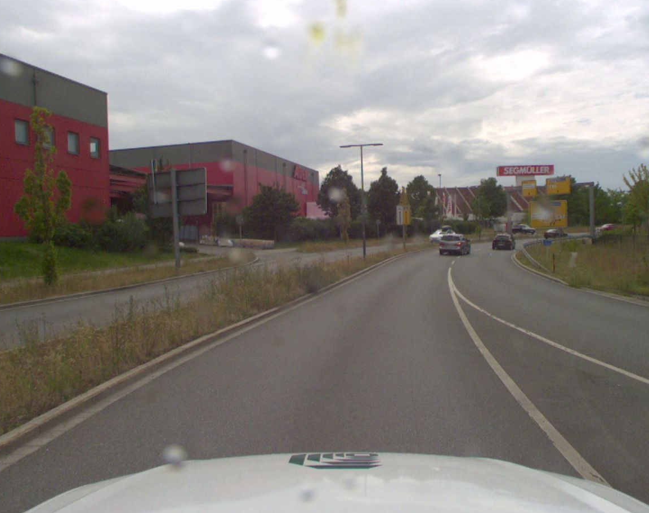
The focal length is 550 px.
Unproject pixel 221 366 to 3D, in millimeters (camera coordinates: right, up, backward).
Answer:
(-1338, -1404, -7130)

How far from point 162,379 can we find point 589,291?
1659cm

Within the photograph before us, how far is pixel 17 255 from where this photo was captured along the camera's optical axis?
27014mm

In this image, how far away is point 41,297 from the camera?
15.4 m

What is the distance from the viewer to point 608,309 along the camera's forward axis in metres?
14.1

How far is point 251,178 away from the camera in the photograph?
66827mm

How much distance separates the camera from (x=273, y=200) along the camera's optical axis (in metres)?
54.8

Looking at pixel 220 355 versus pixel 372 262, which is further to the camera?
pixel 372 262

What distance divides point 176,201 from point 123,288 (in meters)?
9.47

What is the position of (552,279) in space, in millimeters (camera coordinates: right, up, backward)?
(9590, -929, -22966)

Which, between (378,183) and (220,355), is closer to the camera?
(220,355)

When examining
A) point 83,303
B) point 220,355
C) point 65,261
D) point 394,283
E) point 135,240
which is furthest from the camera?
point 135,240

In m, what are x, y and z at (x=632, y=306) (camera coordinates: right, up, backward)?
(8.44, -1.33, -14.97)

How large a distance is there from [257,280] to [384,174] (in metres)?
63.2

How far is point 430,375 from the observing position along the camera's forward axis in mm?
6625

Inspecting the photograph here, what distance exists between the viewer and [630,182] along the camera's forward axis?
3390cm

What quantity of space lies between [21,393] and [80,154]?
36.0 meters

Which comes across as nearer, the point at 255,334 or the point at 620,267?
the point at 255,334

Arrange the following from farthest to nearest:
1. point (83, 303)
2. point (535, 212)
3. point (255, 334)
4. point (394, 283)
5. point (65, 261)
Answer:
point (535, 212)
point (65, 261)
point (394, 283)
point (83, 303)
point (255, 334)

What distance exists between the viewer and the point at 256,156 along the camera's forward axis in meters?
68.7

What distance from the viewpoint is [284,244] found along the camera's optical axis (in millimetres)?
56625

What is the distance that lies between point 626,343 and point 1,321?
12299 mm

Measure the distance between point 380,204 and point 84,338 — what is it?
68934mm
